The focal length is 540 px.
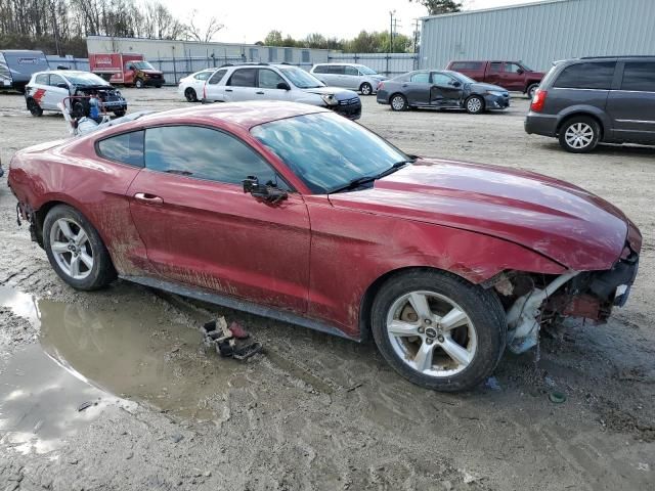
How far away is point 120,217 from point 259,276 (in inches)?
49.5

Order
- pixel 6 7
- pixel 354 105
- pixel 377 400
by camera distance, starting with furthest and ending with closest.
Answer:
pixel 6 7, pixel 354 105, pixel 377 400

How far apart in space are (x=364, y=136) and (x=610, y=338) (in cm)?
227

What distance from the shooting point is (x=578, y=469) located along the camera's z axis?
8.21ft

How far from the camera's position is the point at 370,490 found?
94.7 inches

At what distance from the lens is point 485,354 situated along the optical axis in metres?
2.85

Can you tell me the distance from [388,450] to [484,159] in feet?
27.3

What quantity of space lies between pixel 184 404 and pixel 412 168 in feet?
7.32

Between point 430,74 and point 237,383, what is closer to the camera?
point 237,383

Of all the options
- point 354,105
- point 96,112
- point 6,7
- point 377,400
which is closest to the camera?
point 377,400

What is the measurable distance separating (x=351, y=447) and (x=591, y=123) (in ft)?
31.7

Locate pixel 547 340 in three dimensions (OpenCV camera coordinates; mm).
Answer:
(1473, 635, 3592)

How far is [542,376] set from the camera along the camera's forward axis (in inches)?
126

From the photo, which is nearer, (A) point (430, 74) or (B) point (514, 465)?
(B) point (514, 465)

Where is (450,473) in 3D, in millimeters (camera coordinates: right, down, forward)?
(578, 1068, 2510)

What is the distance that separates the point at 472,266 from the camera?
2727mm

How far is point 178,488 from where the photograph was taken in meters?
2.43

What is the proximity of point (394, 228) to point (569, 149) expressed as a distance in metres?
9.06

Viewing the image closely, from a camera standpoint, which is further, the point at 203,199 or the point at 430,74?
the point at 430,74

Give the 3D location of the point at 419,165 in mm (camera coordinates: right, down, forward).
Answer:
(692, -607, 4043)

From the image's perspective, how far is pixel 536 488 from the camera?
7.88 ft

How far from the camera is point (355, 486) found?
2436 millimetres

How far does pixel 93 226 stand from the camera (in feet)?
13.5
